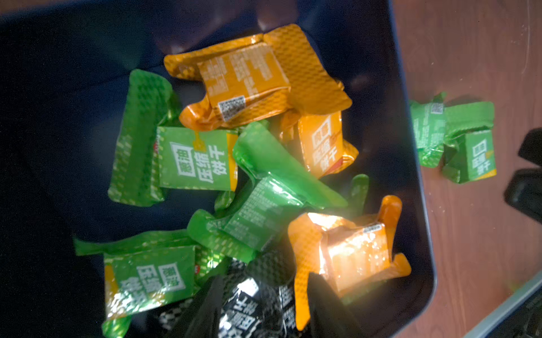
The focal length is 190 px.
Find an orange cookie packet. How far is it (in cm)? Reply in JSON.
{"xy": [264, 75], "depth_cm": 10.4}
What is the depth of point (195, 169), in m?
0.101
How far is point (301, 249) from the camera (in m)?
0.113
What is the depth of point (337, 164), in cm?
12.7
